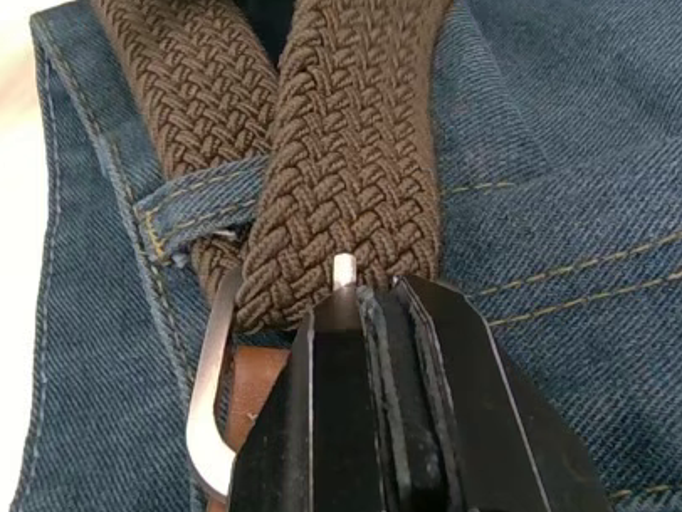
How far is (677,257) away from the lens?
0.097m

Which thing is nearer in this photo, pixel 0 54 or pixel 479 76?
pixel 479 76

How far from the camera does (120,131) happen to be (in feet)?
0.508

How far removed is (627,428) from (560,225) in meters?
0.035

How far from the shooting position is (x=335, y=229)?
0.098 m

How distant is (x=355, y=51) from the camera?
0.114m

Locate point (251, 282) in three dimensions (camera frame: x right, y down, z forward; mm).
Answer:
(-13, 4, 99)

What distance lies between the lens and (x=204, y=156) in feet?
0.411

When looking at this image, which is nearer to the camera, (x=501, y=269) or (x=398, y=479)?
(x=398, y=479)

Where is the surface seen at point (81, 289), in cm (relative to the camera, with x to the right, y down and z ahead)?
(-6.1, 0.8, 15.5)

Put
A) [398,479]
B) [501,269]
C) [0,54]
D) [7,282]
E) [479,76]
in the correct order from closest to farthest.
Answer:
[398,479] → [501,269] → [479,76] → [7,282] → [0,54]

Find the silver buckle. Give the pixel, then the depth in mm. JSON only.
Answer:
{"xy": [205, 407], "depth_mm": 91}

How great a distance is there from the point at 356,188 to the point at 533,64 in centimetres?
6.5

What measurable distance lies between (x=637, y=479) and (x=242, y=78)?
101mm

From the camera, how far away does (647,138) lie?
4.68 inches

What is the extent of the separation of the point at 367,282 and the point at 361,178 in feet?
0.056

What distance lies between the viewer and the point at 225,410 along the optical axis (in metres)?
0.093

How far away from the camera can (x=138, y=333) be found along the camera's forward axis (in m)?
0.137
